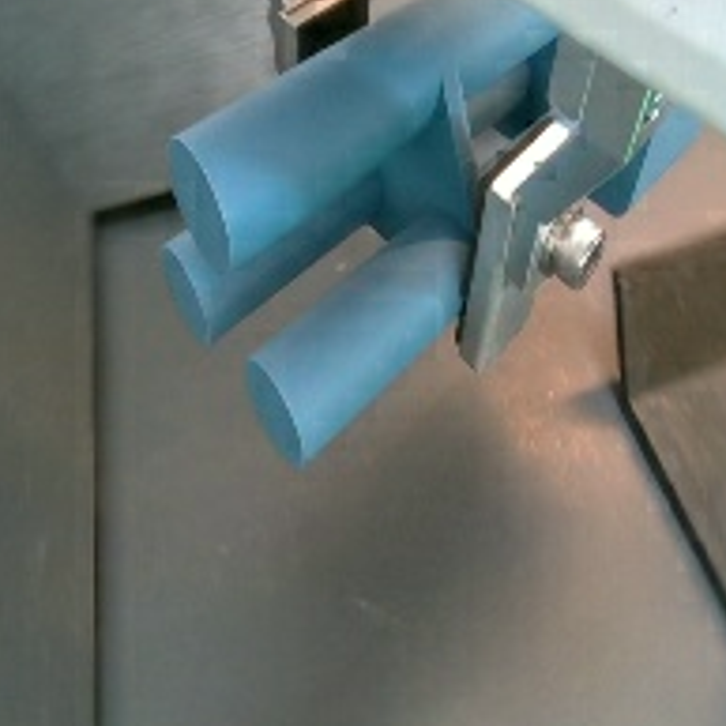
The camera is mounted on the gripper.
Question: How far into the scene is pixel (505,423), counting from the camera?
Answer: Estimated at 23.6 centimetres.

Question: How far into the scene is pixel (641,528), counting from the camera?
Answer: Estimated at 21.4 centimetres.

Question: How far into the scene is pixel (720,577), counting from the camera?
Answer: Estimated at 19.8 centimetres.

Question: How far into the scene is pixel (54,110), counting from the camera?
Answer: Estimated at 27.6 centimetres.

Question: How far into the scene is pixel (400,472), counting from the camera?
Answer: Estimated at 22.6 centimetres.

